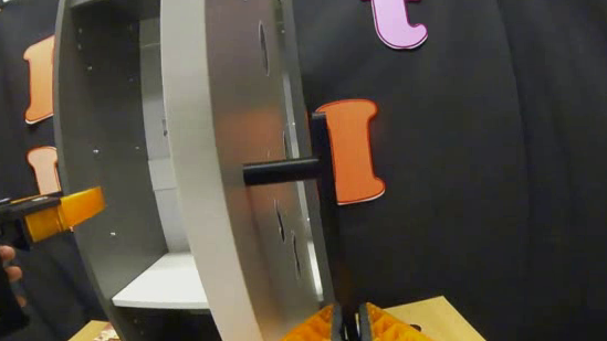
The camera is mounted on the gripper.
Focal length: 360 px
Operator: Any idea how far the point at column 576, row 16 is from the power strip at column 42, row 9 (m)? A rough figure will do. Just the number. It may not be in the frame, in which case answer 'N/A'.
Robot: N/A
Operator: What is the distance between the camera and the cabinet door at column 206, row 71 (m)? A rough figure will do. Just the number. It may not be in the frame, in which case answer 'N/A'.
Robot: 0.10
